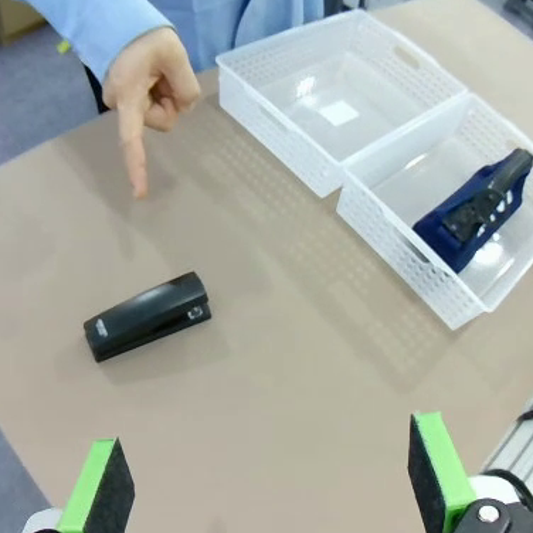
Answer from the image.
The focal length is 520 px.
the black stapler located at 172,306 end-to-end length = 11.4cm
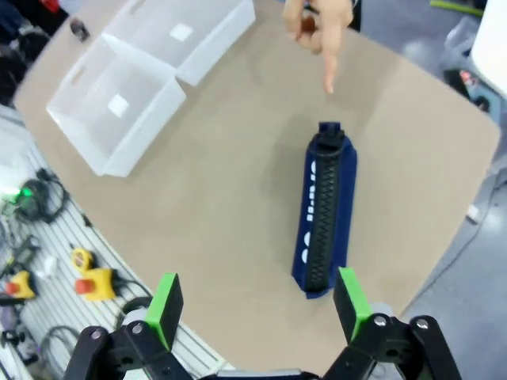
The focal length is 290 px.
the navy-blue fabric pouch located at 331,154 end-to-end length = 22.6cm
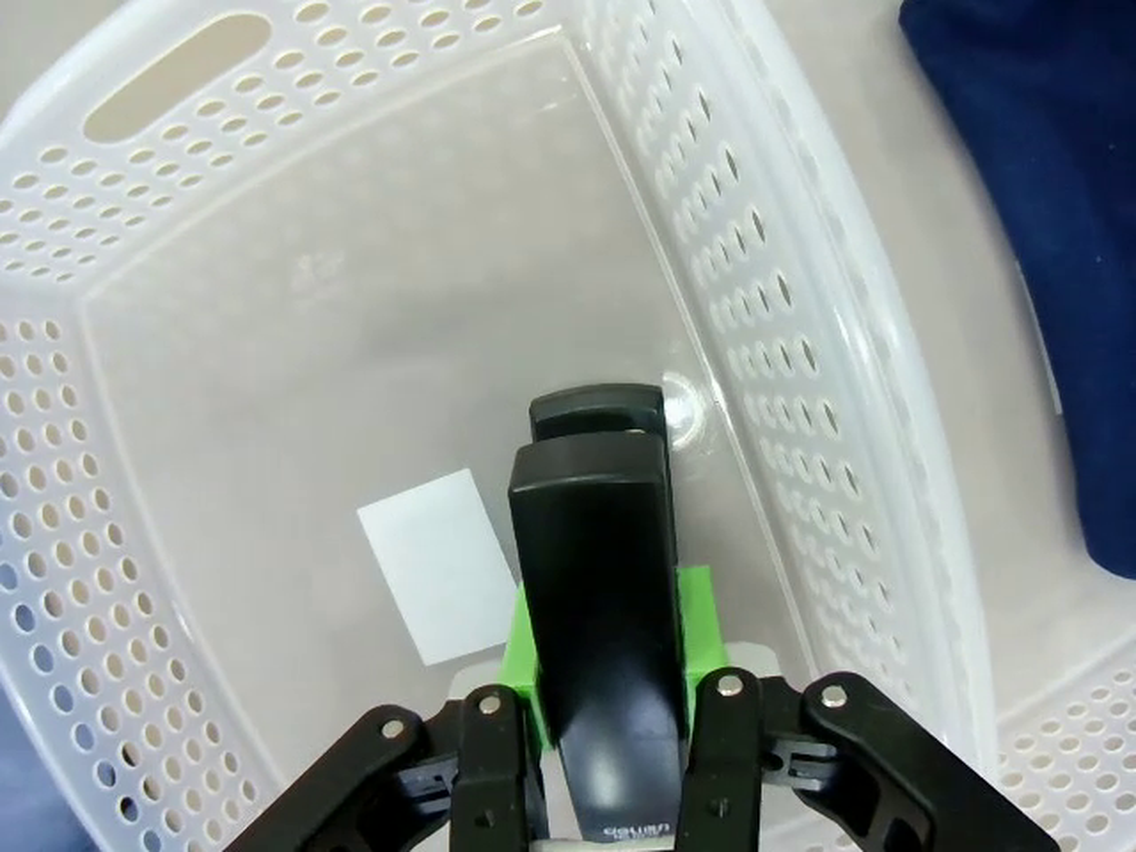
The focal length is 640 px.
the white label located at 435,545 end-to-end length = 5.0cm
